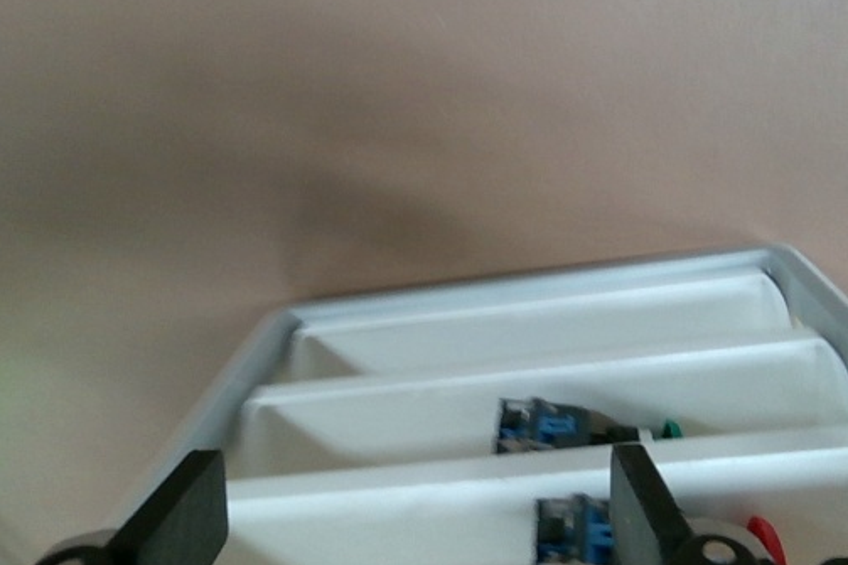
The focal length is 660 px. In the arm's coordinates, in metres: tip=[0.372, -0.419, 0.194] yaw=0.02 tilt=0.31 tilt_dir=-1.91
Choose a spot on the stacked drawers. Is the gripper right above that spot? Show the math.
Stacked drawers: at (557, 385)
Spot straight below the gripper: (482, 192)
Offset right in the image: about 0.039 m
Offset up in the image: about -0.054 m
Image right, in the arm's axes = (cos(yaw), sin(yaw)) = (cos(0.02), sin(0.02)) = (1.000, 0.020)
Image up, in the arm's axes = (-sin(yaw), cos(yaw)) = (-0.020, 1.000)
Move = offset right * image right + offset up * image up = 0.039 * (1.000, 0.020) + (-0.054) * (-0.020, 1.000) = (0.040, -0.053) m
New position = tip + move = (0.372, -0.419) + (0.040, -0.053) = (0.412, -0.472) m
Distance to move = sqrt(0.040^2 + (-0.053)^2) = 0.066 m
Lined up (within 0.02 m)? 0.066 >= 0.02, so no
